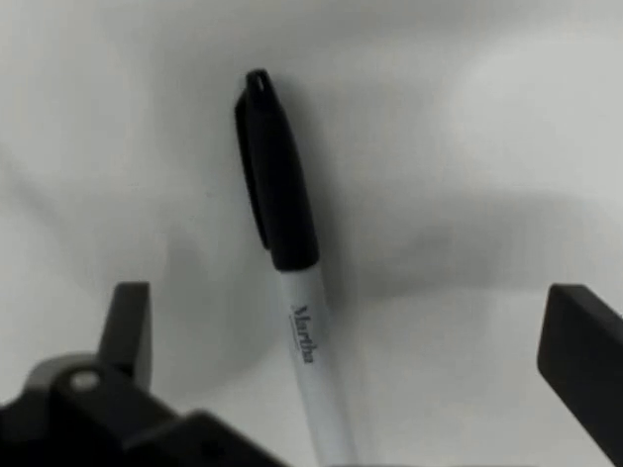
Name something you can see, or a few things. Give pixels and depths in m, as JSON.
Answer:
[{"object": "slim whitish barrel", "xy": [308, 343], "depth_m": 0.223}, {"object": "marker", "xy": [298, 250], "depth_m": 0.206}]

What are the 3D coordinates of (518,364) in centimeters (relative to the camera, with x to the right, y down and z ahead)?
(6.2, 4.0, 23.5)

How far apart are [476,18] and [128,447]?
149 millimetres

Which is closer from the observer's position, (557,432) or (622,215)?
(622,215)

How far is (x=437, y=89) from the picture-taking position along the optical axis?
7.99 inches

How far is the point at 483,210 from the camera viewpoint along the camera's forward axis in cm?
21.6

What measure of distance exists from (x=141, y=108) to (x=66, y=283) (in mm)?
61

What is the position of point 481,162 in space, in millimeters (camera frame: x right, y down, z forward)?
(47, -20, 211)

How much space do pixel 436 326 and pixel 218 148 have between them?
8.6cm

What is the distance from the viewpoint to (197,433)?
94 mm

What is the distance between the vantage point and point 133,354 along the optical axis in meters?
0.12

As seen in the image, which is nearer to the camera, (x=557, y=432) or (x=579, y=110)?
(x=579, y=110)

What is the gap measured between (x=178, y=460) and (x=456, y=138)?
143 mm

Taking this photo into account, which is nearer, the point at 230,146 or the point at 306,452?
the point at 230,146

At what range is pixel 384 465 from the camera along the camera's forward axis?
0.806ft

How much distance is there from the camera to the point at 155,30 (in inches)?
7.47

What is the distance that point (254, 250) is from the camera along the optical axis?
0.712 feet

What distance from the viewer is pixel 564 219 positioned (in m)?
0.22
